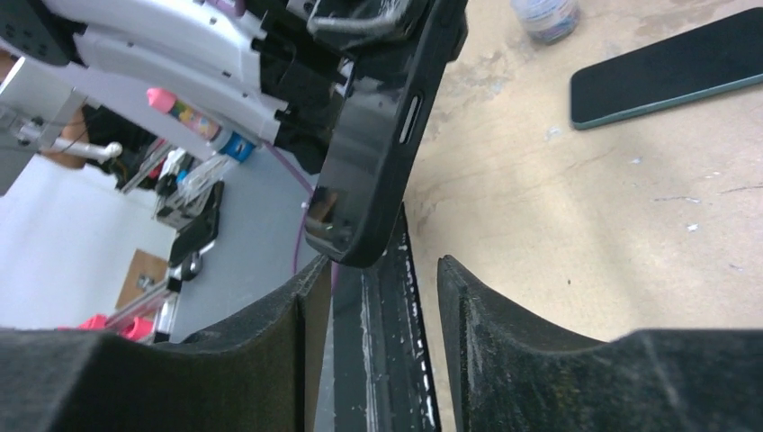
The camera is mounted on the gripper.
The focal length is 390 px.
Q: How far is it from the fingertips to the phone seen at (703, 63)? Reply in plain English.
A: approx 332 millimeters
